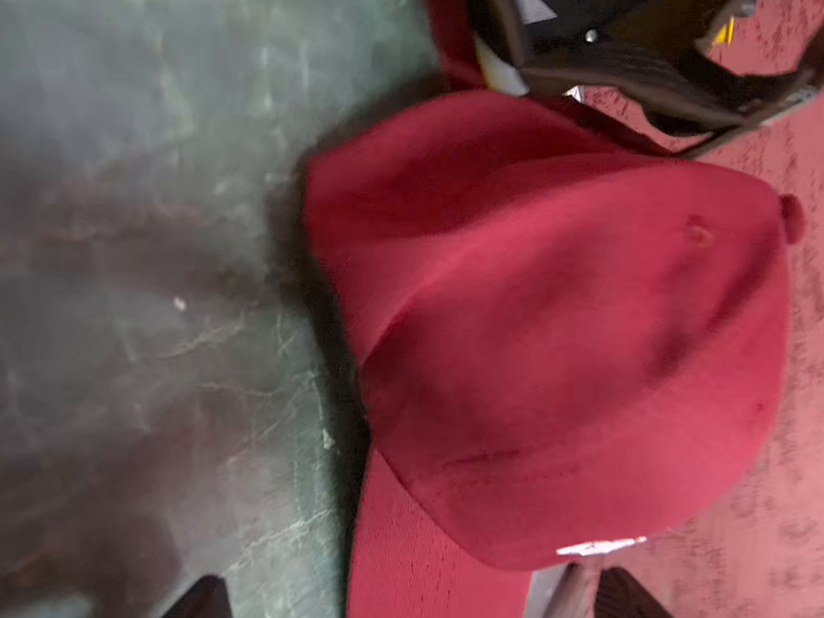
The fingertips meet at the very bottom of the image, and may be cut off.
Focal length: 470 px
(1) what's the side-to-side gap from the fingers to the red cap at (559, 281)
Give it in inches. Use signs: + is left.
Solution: -1.4
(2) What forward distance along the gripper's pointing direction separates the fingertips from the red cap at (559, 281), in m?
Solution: 0.045
